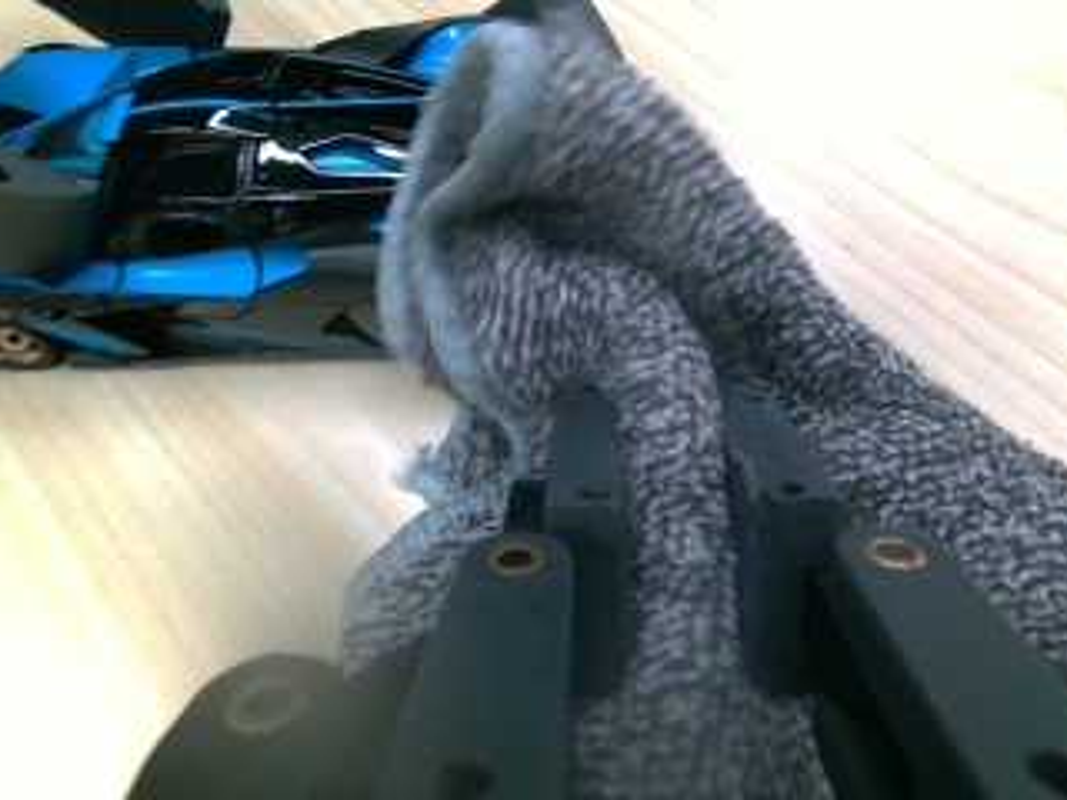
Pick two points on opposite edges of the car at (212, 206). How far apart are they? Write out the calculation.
True size ≈ 5.7 cm
Endpoints: (206, 47), (219, 356)
Apparent size = √((219 - 206)² + (356 - 47)²) = 309 px
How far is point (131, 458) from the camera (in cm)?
13.3
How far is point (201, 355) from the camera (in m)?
0.138
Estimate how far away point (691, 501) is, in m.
0.074
